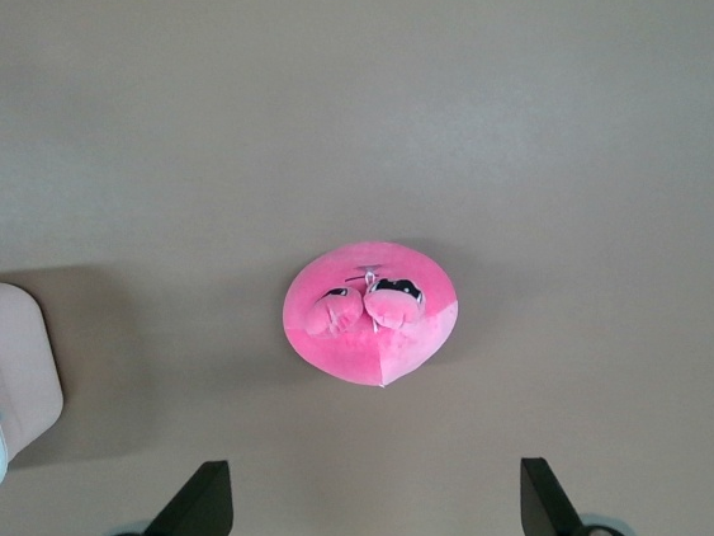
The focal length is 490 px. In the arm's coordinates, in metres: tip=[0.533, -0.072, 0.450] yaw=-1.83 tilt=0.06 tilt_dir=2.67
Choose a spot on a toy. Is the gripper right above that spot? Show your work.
Toy: at (370, 308)
Spot straight below the gripper: (397, 302)
Error right in the picture: about -0.025 m
Error up in the picture: about -0.004 m
Picture right, in the arm's axes = (cos(yaw), sin(yaw)) = (cos(-1.83), sin(-1.83)) = (-0.256, -0.967)
Picture up, in the arm's axes = (-sin(yaw), cos(yaw)) = (0.967, -0.256)
Move = error right * picture right + error up * picture up = -0.025 * (-0.256, -0.967) + (-0.004) * (0.967, -0.256) = (0.003, 0.025) m
Target = tip + move = (0.533, -0.072) + (0.003, 0.025) = (0.536, -0.047) m
Distance to move = sqrt(0.003^2 + 0.025^2) = 0.025 m
Lined up (within 0.02 m)? 0.025 >= 0.02, so no
